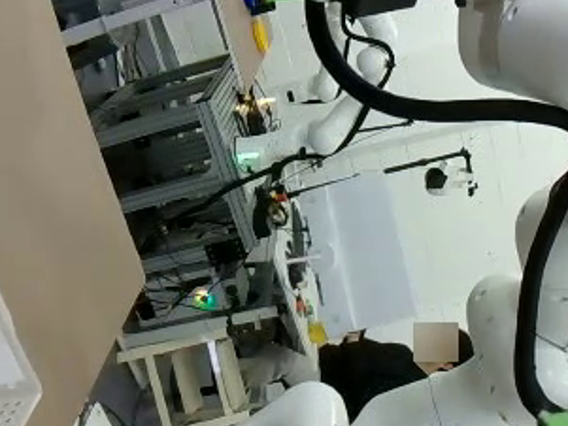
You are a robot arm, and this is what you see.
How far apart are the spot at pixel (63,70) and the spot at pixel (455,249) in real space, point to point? roughly 377 cm
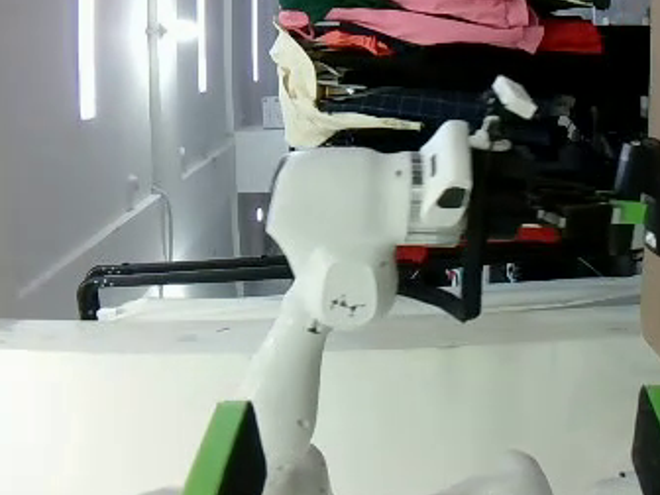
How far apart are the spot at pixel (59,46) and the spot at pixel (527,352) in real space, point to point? roughly 222 cm
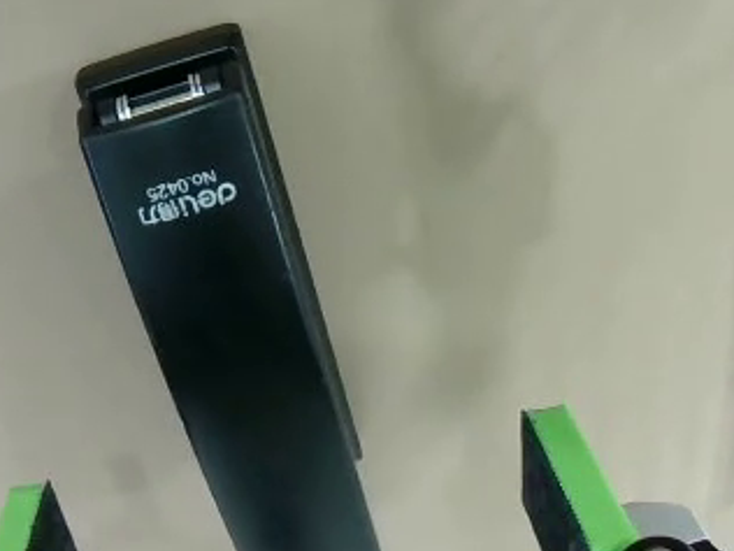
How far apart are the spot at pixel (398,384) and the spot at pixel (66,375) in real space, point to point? roughly 8 cm
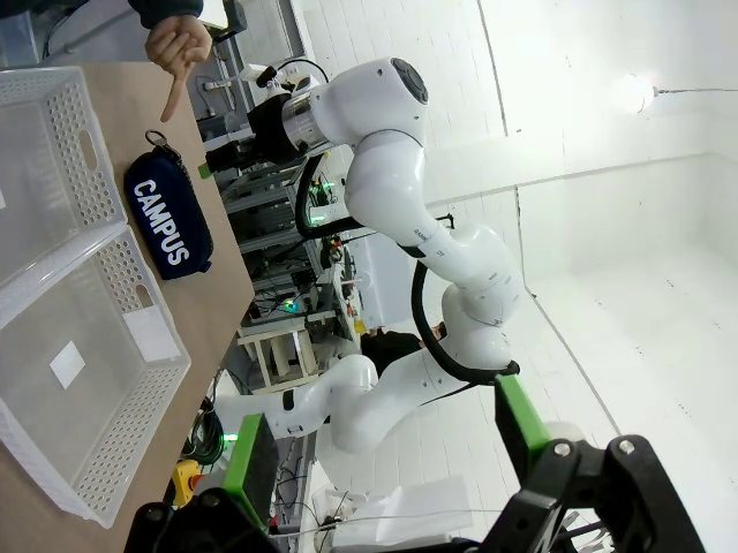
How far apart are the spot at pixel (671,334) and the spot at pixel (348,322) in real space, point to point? roughly 308 cm
